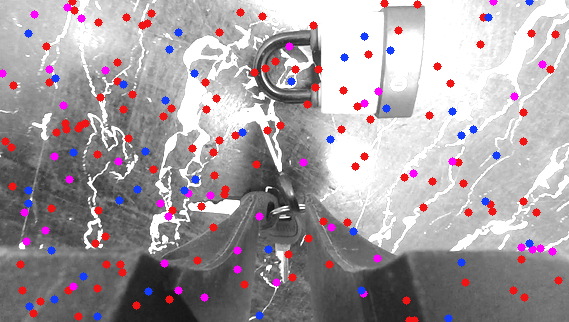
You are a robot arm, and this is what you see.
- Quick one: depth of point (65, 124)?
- 156 millimeters
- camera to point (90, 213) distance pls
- 177 millimeters
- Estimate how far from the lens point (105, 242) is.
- 186 millimeters
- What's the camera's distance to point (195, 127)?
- 156 millimeters
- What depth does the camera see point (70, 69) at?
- 145 millimeters
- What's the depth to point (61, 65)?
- 144 millimeters
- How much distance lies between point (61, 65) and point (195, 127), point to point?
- 72 millimeters
